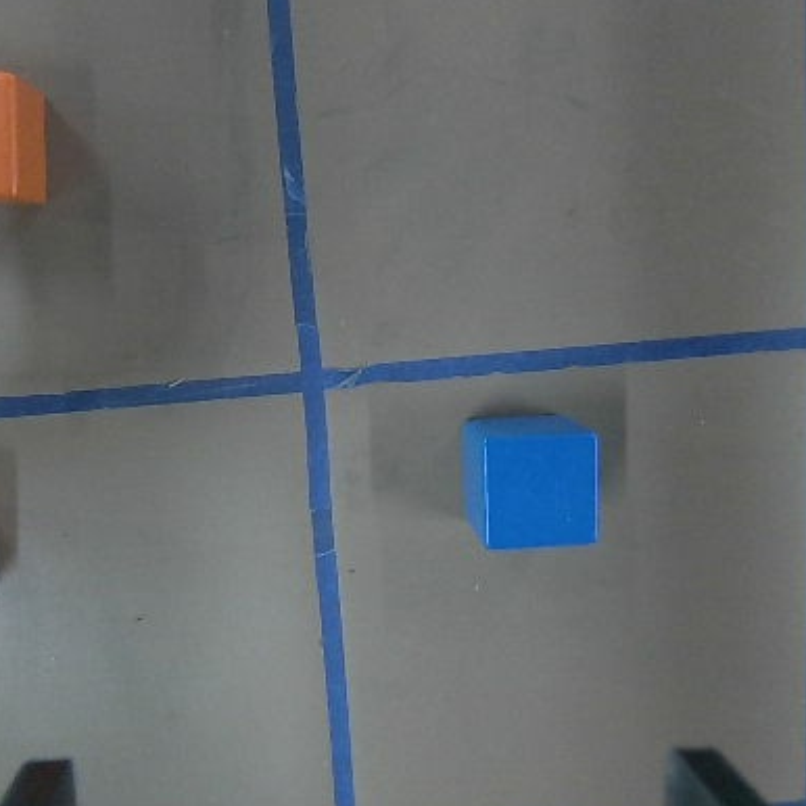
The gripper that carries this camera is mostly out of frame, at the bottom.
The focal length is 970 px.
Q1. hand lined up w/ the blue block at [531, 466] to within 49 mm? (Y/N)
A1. N

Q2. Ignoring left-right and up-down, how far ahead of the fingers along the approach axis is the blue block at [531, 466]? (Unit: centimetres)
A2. 25.4

